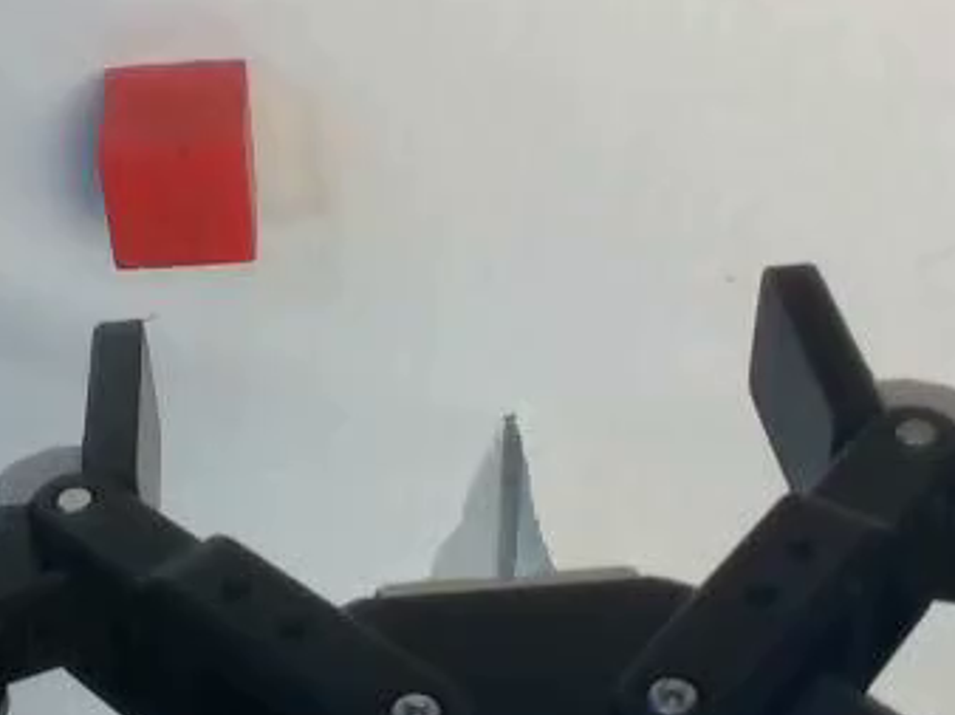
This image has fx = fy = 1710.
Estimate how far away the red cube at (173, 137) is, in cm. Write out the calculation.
Real size ≈ 6.6 cm
Edges: (170, 66), (181, 264)
Size in the image = √((181 - 170)² + (264 - 66)²) = 198 px
Distance = focal length · real size / size in the image = 1710 · 6.6 / 198 = 57.0 cm
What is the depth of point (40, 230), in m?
0.639
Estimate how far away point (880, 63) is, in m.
0.586
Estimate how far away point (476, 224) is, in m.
0.634
